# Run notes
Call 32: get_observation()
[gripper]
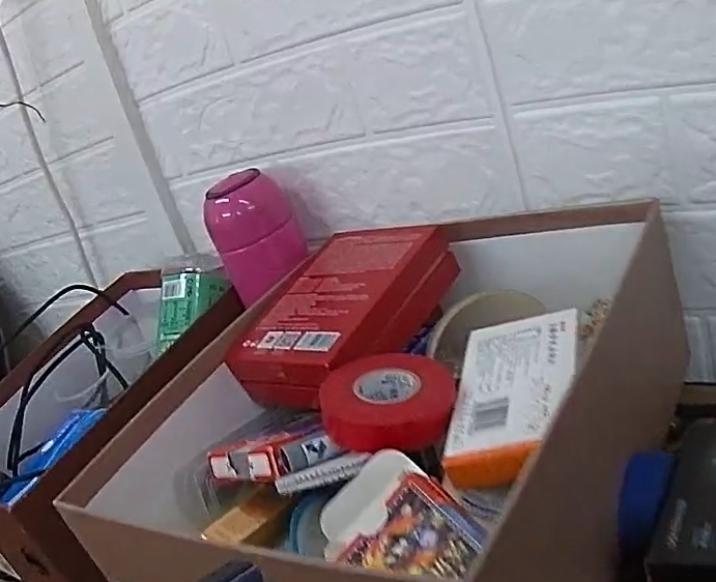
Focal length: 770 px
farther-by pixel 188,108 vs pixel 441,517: 0.289 meters
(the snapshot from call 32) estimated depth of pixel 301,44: 0.532 meters
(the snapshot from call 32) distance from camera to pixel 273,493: 0.424 meters
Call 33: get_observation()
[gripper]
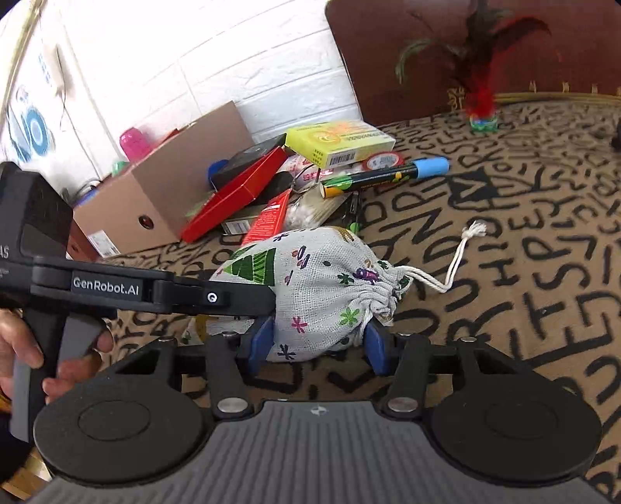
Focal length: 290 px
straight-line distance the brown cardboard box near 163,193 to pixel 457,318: 0.365 meters
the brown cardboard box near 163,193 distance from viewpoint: 0.343 meters
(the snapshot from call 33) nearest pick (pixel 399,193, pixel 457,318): Pixel 457,318
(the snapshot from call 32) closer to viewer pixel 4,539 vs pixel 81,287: Pixel 4,539
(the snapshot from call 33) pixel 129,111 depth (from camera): 0.554 meters
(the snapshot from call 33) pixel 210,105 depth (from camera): 0.524 meters
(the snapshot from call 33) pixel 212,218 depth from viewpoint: 0.302 meters
